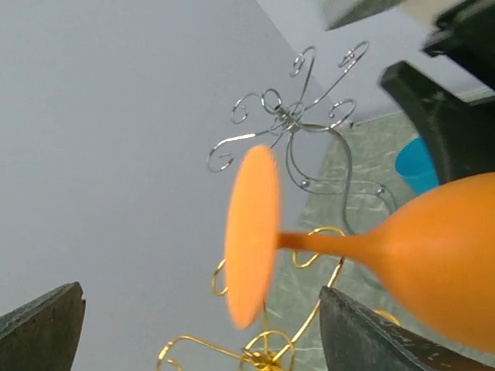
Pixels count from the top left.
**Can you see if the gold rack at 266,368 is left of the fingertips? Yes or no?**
No.

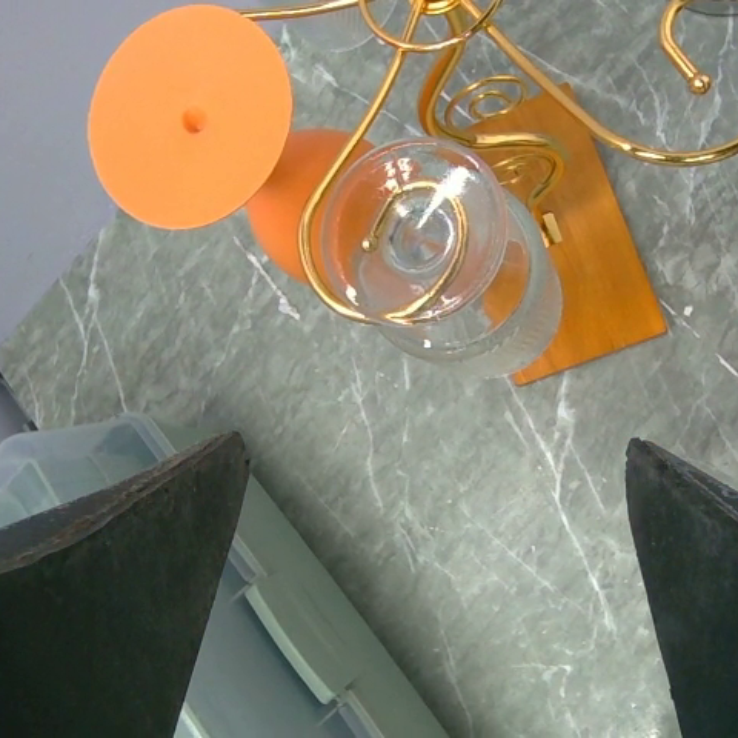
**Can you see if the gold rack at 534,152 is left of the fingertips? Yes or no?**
No.

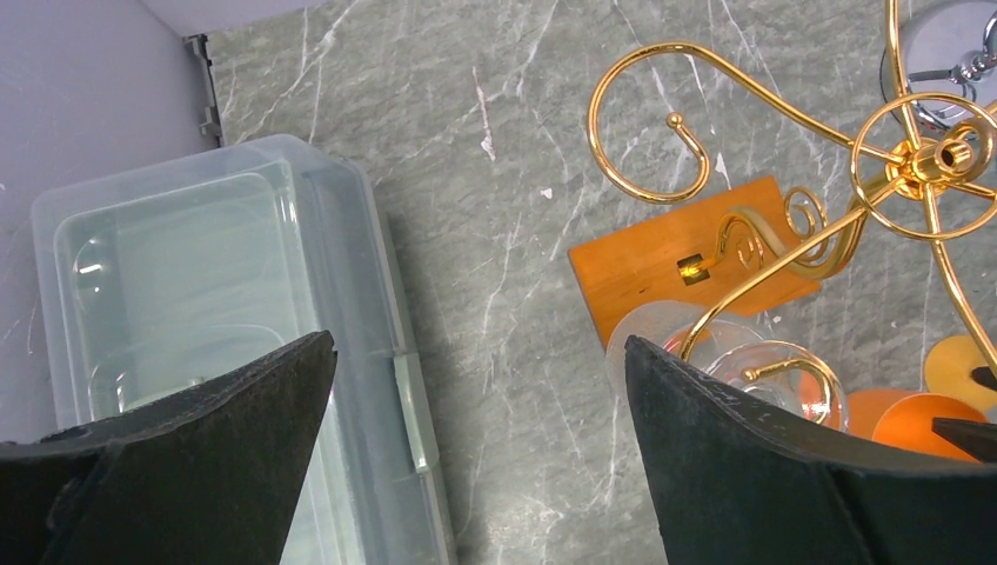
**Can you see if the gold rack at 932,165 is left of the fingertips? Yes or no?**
No.

